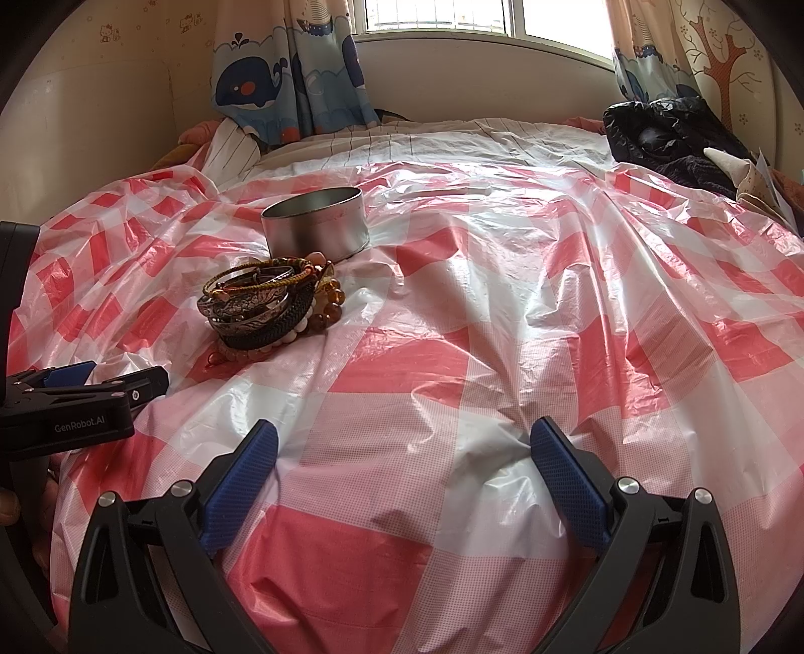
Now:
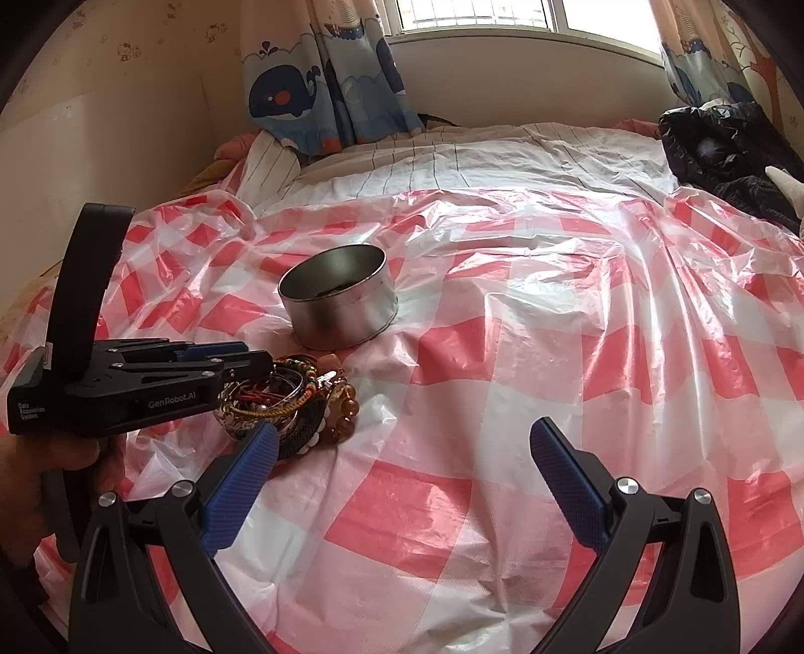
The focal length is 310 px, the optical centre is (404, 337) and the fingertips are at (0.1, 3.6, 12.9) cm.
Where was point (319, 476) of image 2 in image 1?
[311, 353]
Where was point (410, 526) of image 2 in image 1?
[418, 366]
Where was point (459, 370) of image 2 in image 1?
[437, 259]
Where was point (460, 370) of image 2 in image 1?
[437, 259]
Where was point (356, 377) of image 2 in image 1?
[339, 276]
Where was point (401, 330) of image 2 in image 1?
[377, 245]
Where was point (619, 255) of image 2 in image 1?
[564, 199]
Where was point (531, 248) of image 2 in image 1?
[486, 194]
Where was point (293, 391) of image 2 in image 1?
[284, 277]
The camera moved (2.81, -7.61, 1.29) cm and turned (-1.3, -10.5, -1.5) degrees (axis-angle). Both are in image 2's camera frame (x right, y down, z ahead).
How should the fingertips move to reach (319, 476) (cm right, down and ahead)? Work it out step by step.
In image 1: (311, 353)
Lens distortion: too large to triangulate
Depth ≈ 15.8 cm
Right of the camera ≈ -4.8 cm
Down from the camera ≈ 7.9 cm
From the fingertips = (right, down, depth) - fingertips = (-4.8, 7.9, 15.8) - (0.1, 3.6, 12.9) = (-4.9, 4.3, 2.9) cm
Between the fingers? no
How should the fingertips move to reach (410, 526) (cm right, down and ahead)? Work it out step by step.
In image 1: (418, 366)
Lens distortion: too large to triangulate
Depth ≈ 12.5 cm
Right of the camera ≈ 0.3 cm
Down from the camera ≈ 8.8 cm
From the fingertips = (right, down, depth) - fingertips = (0.3, 8.8, 12.5) - (0.1, 3.6, 12.9) = (0.2, 5.2, -0.4) cm
Between the fingers? no
